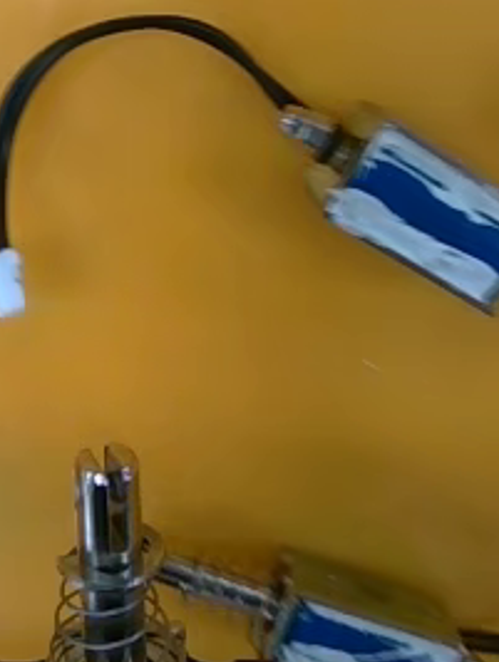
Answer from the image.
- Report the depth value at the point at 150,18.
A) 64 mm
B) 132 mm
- B) 132 mm
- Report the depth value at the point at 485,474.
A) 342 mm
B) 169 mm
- B) 169 mm
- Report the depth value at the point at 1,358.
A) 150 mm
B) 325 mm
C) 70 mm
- A) 150 mm
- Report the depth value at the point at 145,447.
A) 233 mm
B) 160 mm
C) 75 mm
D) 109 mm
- B) 160 mm
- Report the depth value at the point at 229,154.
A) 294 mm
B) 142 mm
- B) 142 mm
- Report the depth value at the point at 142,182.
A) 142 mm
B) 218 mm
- A) 142 mm
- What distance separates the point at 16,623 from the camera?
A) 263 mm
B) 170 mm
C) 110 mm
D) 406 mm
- B) 170 mm
